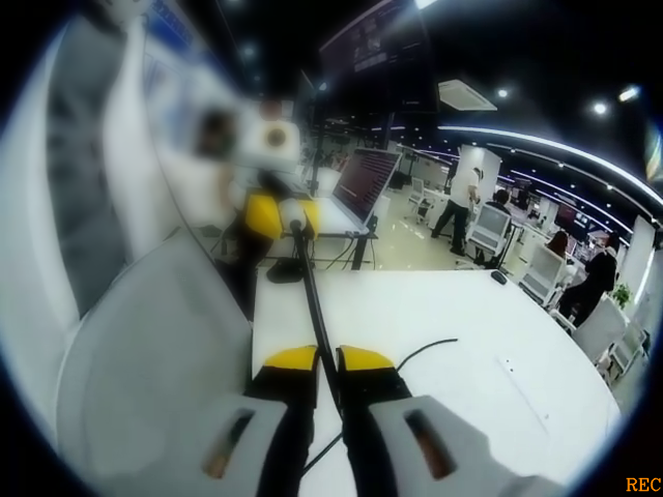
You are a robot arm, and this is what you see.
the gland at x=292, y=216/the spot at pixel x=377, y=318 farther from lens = spot at pixel x=377, y=318
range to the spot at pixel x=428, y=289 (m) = 0.67
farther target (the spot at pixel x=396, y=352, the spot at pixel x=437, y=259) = spot at pixel x=437, y=259
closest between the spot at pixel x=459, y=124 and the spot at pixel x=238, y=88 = spot at pixel x=238, y=88
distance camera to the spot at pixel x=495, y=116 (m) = 2.56
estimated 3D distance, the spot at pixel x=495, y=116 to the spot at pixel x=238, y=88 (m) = 4.90
